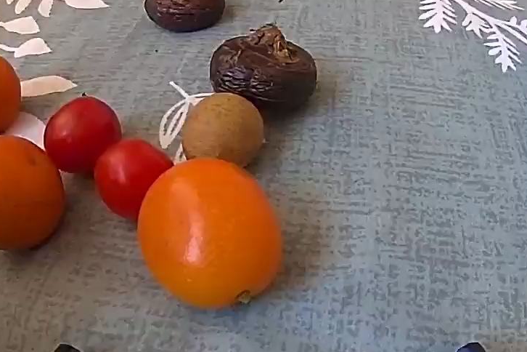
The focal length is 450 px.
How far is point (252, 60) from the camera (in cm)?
14.8
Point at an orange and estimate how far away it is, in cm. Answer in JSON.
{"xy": [206, 225], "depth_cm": 10.4}
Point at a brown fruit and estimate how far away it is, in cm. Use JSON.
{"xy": [223, 127], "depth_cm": 13.5}
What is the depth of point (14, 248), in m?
0.13
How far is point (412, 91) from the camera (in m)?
0.17
